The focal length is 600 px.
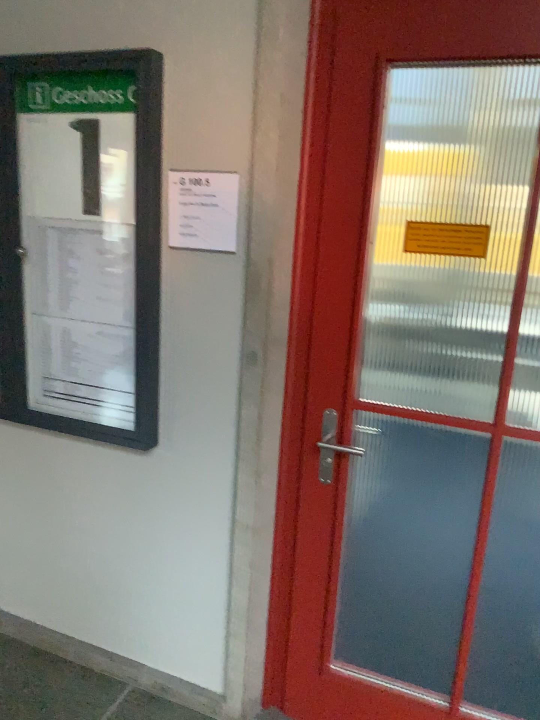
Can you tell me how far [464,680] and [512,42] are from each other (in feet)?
5.54

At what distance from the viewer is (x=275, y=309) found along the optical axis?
1.63 m

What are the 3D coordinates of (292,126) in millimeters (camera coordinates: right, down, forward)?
(60, -575, 1521)

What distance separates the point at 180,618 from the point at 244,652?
24 centimetres

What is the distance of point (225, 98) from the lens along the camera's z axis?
157 centimetres

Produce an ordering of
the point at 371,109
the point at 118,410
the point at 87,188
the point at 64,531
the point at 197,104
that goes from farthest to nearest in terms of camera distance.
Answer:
the point at 64,531, the point at 118,410, the point at 87,188, the point at 197,104, the point at 371,109

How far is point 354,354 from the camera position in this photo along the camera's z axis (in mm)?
1625

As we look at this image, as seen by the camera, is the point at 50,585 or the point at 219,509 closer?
the point at 219,509

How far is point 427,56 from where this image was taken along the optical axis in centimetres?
142

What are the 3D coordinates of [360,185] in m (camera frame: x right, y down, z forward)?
(0.23, -0.43, 1.53)

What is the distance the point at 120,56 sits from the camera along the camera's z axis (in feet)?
5.30

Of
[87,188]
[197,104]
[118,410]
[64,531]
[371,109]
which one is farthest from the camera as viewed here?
[64,531]

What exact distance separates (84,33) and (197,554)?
1.59 m

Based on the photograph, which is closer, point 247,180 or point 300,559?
point 247,180

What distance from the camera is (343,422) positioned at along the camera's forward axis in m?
1.68

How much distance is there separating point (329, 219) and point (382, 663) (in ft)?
4.37

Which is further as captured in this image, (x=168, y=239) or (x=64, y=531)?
(x=64, y=531)

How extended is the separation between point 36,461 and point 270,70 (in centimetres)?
148

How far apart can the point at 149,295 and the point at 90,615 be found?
1.21 meters

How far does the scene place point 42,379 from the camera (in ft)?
6.50

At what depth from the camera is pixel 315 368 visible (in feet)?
5.58

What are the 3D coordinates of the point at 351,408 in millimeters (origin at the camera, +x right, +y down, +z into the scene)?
(232, 156, 1673)

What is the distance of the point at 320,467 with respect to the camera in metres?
1.74
